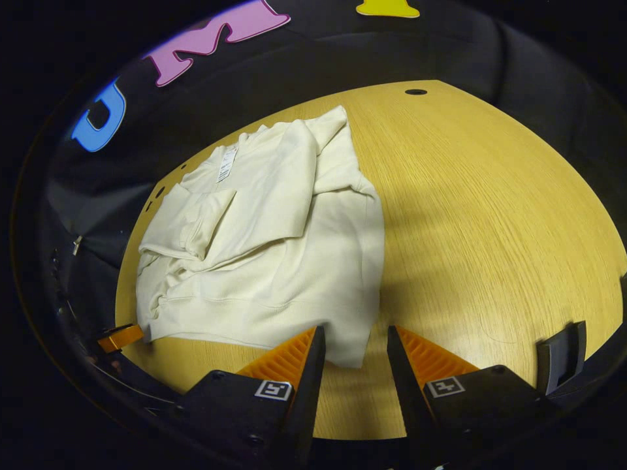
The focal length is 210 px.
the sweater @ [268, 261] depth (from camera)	21.6 cm
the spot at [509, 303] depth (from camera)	10.6 cm
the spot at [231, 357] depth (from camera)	17.9 cm
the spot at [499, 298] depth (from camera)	11.4 cm
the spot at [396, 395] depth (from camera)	10.8 cm
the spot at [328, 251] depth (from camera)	19.6 cm
